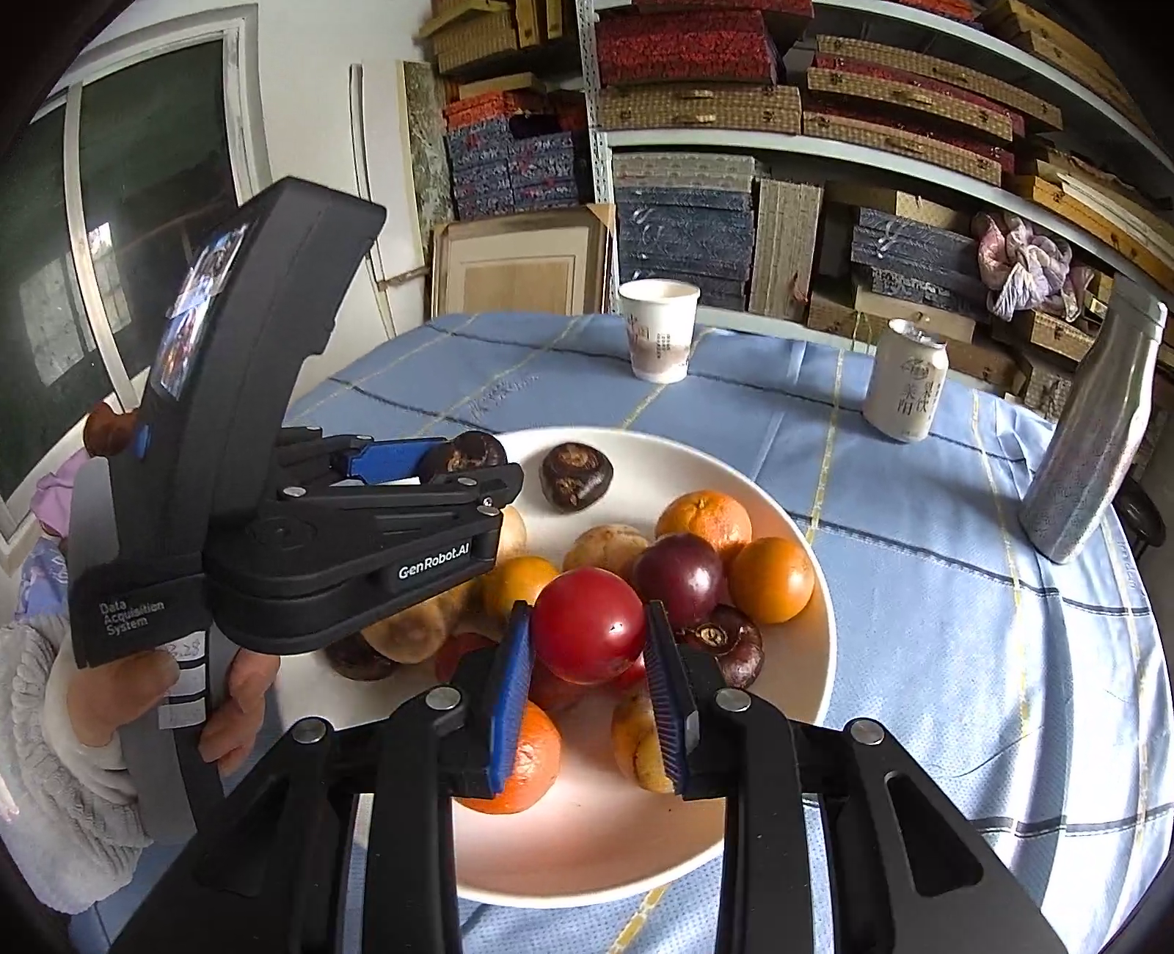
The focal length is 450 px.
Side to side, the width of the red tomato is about 0.029 meters.
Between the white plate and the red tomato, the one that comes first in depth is the red tomato.
